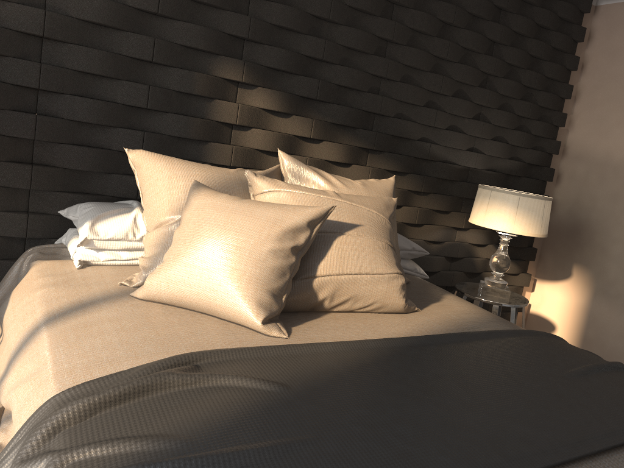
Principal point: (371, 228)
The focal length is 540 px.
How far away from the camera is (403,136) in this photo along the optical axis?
3.09 meters

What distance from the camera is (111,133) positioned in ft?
7.49

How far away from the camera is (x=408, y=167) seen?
317 centimetres

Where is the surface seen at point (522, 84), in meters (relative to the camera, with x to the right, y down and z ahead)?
(1.01, -0.96, 3.57)

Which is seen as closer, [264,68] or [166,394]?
[166,394]

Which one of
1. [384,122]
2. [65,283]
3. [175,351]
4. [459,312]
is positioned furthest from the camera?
[384,122]

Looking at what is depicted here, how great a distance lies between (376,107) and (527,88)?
4.13ft

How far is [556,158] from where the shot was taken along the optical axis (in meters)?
4.02

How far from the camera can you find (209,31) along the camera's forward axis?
239cm

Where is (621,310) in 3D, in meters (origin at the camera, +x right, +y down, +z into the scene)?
(1.67, 0.55, 3.58)

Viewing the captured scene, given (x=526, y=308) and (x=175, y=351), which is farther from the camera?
(x=526, y=308)

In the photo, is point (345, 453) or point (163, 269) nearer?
point (345, 453)

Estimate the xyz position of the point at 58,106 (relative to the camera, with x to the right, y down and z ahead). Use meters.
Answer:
(-1.26, -0.49, 2.16)

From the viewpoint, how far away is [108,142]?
228 centimetres

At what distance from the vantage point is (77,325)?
1462mm

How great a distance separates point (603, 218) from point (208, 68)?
2766 mm

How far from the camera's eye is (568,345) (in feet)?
6.43

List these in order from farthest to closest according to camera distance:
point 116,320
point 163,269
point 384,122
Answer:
point 384,122 → point 163,269 → point 116,320

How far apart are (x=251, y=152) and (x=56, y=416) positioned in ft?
5.87

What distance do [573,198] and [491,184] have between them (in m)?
0.78

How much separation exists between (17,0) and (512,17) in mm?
2660

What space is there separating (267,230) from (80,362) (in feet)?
1.96

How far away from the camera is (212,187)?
1.93 meters
